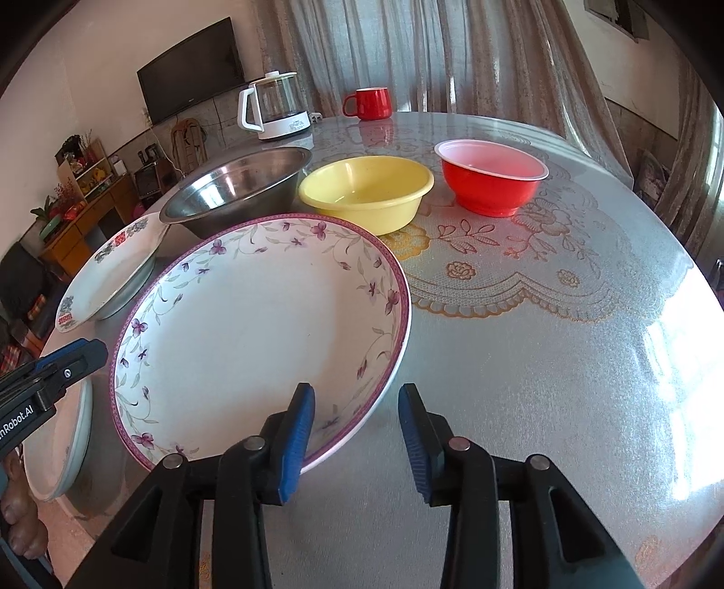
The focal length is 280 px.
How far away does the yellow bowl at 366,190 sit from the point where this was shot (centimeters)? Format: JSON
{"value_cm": 25.9}
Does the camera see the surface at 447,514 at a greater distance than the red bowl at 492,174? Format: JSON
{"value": false}
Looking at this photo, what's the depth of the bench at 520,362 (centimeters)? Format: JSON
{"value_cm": 13.7}
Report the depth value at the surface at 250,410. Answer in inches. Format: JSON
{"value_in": 5.4}
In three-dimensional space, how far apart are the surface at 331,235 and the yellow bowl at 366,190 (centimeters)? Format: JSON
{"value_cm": 9.5}
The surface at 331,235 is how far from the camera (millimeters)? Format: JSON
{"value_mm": 198}
